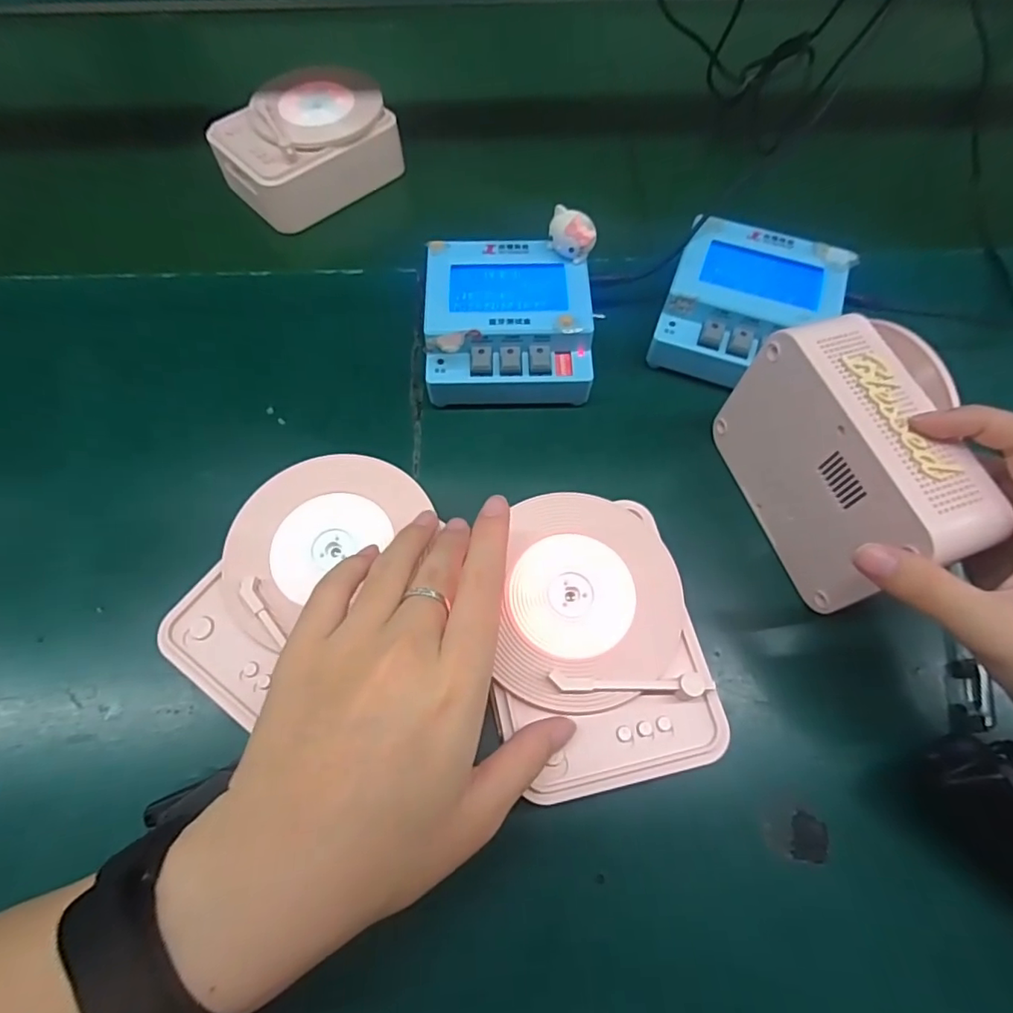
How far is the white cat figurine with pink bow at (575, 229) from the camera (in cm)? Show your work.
Edges: (580, 211), (564, 258)
Physical size: about 3.0 cm
Apparent size = sqrt((580 - 564)^2 + (258 - 211)^2) = 50 px
Focal length: about 550 px
Depth = focal length * physical size / apparent size = 550 * 3.0 / 50 = 33.0 cm
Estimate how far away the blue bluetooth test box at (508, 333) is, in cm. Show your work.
Edges: (423, 323), (594, 323)
Physical size: about 11.0 cm
Apparent size = 594 - 423 = 171 px
Depth = focal length * physical size / apparent size = 550 * 11.0 / 171 = 35.4 cm
